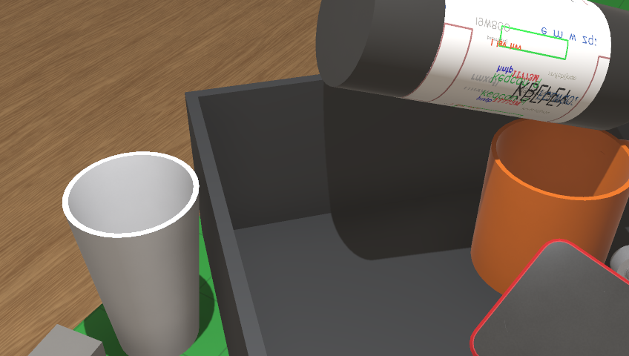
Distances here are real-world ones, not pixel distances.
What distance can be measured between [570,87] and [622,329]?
0.145 meters

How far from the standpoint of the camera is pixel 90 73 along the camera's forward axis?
245.8cm

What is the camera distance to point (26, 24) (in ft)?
8.981

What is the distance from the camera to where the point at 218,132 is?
1.549ft

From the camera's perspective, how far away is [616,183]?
46.6 cm

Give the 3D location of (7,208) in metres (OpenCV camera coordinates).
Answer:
(-0.815, 0.082, 1.912)

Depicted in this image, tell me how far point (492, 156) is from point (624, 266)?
0.109 m

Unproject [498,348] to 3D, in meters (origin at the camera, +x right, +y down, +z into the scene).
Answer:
(0.086, 0.080, 0.338)

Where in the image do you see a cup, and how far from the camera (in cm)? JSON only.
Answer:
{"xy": [145, 262], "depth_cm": 37.5}

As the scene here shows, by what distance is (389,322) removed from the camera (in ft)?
1.512

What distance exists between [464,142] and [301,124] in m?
0.130

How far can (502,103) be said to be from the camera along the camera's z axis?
1.342 ft

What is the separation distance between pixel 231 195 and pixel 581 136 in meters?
0.241

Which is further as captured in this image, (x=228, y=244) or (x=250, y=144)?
(x=250, y=144)

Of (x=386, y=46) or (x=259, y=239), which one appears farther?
(x=259, y=239)

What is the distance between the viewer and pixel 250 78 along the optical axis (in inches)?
96.07

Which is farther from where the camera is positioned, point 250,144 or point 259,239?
point 259,239

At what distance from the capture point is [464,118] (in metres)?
0.521
